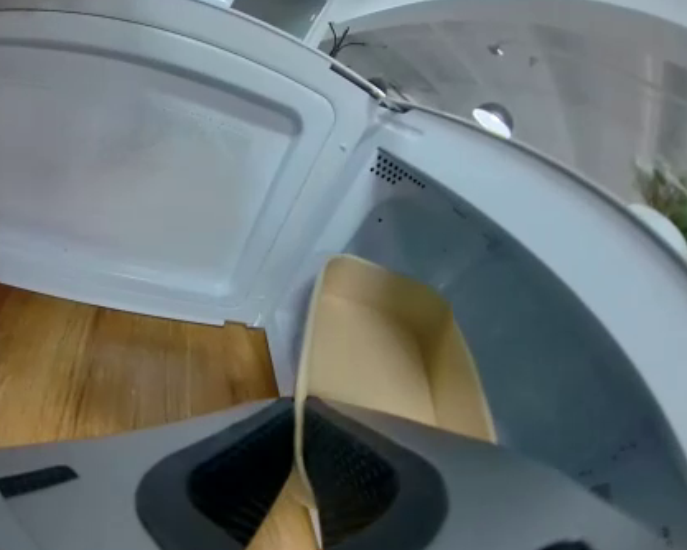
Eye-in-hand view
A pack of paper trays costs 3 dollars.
Prompt: How far into the scene is the door seen at (122, 177), counting from the camera?
Response: approx. 13.2cm

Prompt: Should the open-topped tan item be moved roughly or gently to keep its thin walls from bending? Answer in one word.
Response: Gently

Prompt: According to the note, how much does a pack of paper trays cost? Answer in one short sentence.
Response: A pack of paper trays costs 3 dollars.

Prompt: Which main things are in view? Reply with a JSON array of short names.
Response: ["microwave-like white appliance", "open door", "container", "gripper", "wooden surface", "green plant", "ceiling light"]

Prompt: What is the distance between the camera and the point at (167, 229)?
Response: approx. 17.2cm

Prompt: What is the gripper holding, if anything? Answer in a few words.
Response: The rim of a tan container

Prompt: Less than 7.2cm between the lens and the point at (284, 102)?
Response: no

